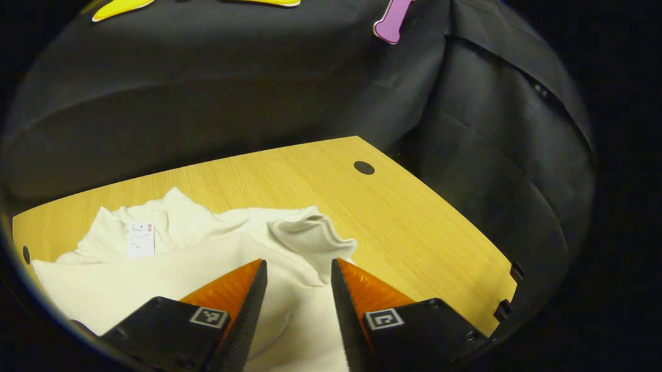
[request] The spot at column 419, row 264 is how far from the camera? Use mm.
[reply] 279 mm.
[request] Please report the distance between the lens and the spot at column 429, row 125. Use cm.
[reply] 71.1 cm.
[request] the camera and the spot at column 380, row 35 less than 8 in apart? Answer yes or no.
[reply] No.
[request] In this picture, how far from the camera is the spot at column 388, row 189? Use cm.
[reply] 42.8 cm.
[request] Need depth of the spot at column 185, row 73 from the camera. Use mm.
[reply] 192 mm.
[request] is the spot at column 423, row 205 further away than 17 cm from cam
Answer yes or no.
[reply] Yes.
